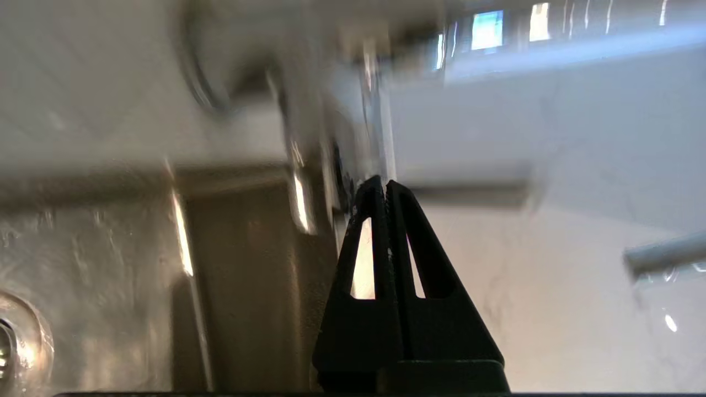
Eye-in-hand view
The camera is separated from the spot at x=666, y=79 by 50 cm.
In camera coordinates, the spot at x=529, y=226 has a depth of 56 cm.
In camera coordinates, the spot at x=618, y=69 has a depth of 50 cm.
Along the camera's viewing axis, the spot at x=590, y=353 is 57 cm out.
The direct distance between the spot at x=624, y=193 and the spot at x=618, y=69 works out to 18 cm.
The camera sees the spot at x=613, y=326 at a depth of 55 cm.
